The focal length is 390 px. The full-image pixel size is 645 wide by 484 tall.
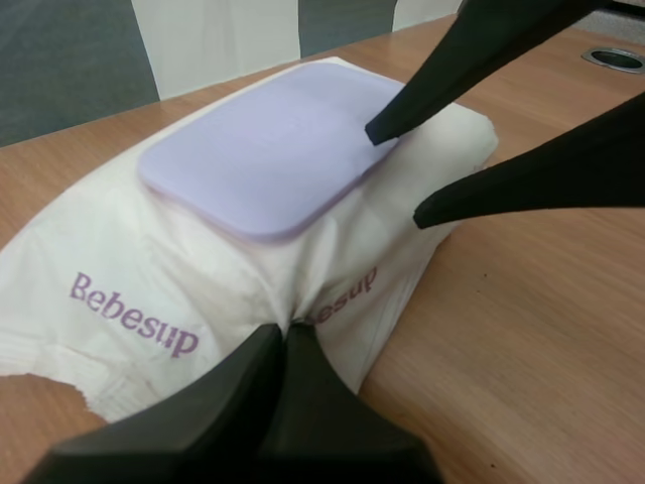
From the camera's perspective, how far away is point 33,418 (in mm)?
142

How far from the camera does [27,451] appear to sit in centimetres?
13.4

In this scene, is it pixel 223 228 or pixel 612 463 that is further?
pixel 612 463

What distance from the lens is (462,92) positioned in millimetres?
96

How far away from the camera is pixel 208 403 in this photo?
0.069m

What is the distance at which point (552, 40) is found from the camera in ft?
1.616

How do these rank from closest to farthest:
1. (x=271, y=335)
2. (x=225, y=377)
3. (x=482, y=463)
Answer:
1. (x=225, y=377)
2. (x=271, y=335)
3. (x=482, y=463)

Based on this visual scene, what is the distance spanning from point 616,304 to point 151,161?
0.728ft

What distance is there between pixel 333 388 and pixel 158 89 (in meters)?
0.303

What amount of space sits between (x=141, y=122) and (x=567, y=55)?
469 millimetres

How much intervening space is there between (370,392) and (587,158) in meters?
0.115

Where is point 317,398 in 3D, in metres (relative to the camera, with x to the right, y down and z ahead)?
(-0.002, 0.030, 0.074)

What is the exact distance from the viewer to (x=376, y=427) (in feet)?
0.205

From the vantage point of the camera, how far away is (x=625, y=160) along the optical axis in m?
0.078

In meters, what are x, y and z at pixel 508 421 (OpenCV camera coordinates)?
(0.069, 0.070, 0.151)

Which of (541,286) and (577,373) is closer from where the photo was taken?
(577,373)

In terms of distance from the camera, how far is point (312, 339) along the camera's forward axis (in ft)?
0.358

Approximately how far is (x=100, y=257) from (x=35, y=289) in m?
0.025

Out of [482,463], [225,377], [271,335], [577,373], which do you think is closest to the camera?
[225,377]

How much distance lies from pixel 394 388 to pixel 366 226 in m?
0.071

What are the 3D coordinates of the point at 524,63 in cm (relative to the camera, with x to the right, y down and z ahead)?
(21.6, -19.7, 43.0)

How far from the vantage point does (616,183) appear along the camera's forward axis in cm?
8.1
